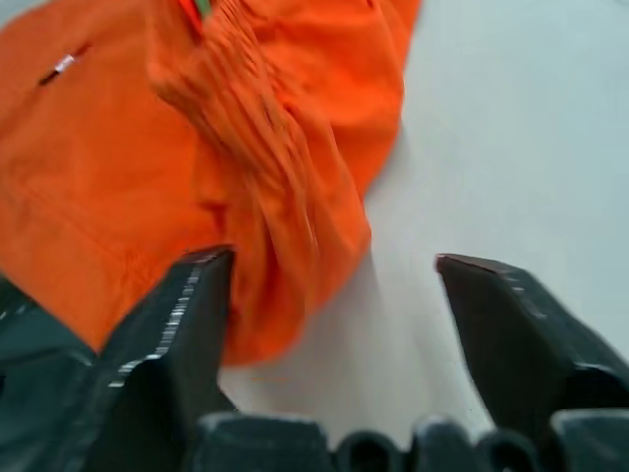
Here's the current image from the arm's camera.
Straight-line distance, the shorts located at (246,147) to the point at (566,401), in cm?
Best guess: 7.6cm.

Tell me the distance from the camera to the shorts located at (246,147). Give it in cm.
Looks like 8.6cm.

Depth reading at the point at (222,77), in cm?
Roughly 8.4cm.

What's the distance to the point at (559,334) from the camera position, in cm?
The depth is 6.2cm.

